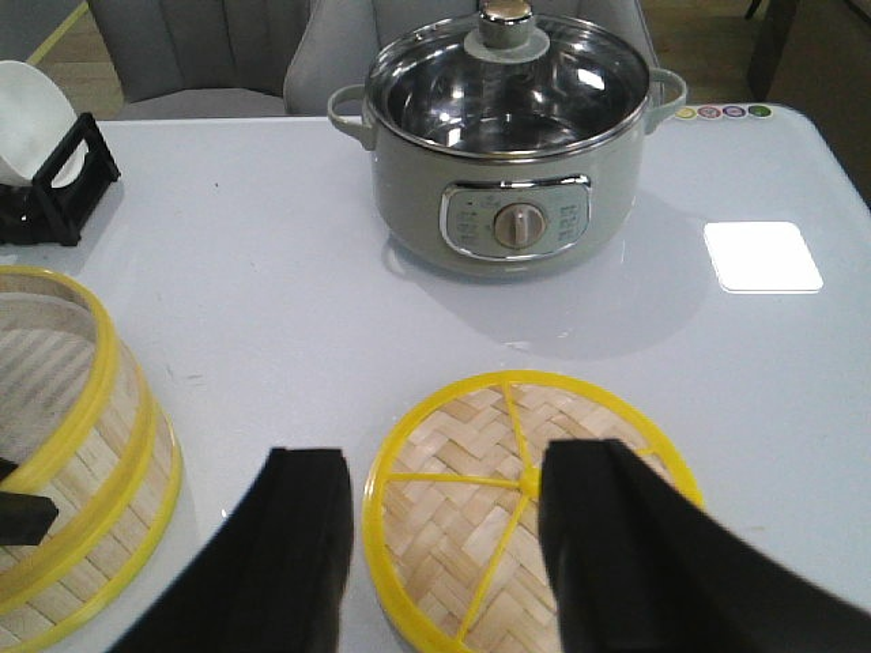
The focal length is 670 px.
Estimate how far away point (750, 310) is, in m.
0.576
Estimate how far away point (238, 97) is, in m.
1.409
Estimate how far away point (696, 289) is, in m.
0.596
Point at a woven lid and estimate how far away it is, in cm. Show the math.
Location: (452, 486)
Opposite edges: (395, 622), (615, 395)
Apparent size = √((615 − 395)² + (622 − 395)²) = 316 px
Real size ≈ 22.1 cm
Depth = focal length × real size / apparent size = 670 × 22.1 / 316 = 46.9 cm
